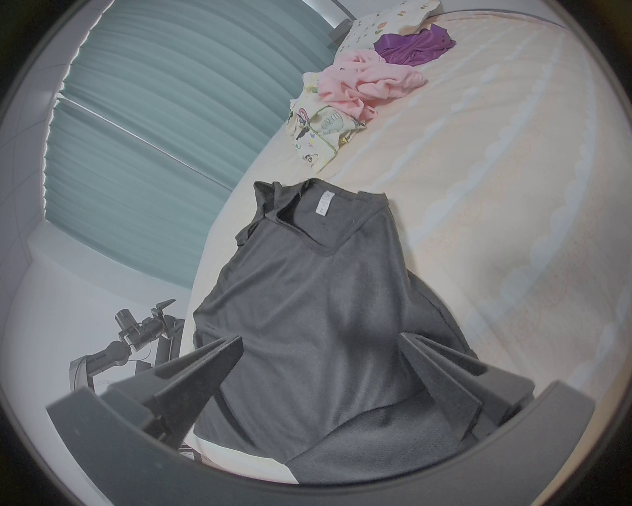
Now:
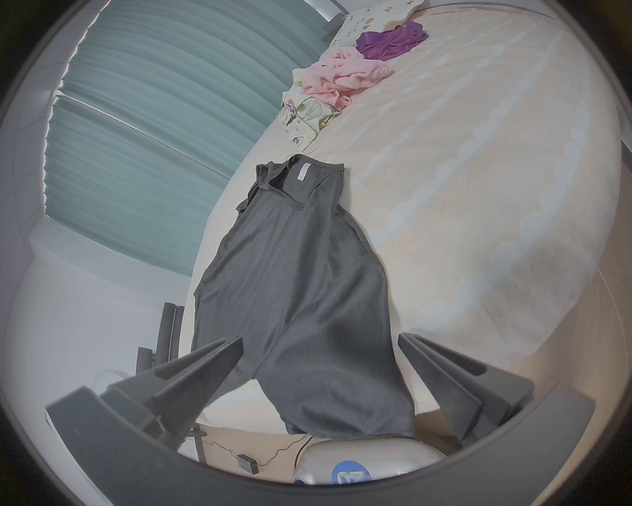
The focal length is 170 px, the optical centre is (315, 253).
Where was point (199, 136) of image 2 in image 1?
[200, 146]
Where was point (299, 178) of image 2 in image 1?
[319, 211]
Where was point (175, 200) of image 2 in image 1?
[175, 211]
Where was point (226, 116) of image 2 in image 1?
[228, 125]
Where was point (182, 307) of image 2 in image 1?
[181, 322]
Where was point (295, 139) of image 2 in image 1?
[308, 157]
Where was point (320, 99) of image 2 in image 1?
[341, 109]
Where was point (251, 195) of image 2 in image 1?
[254, 226]
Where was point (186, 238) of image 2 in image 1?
[186, 250]
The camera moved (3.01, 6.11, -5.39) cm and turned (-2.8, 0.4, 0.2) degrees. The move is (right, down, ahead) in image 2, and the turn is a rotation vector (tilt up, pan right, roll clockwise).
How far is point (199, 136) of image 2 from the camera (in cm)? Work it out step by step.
Same point in image 1: (200, 146)
Lens distortion: too large to triangulate
Depth by eye ~ 113.0 cm
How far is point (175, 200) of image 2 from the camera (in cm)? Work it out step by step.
Same point in image 1: (175, 211)
Lens distortion: too large to triangulate
Depth by eye ~ 145.2 cm
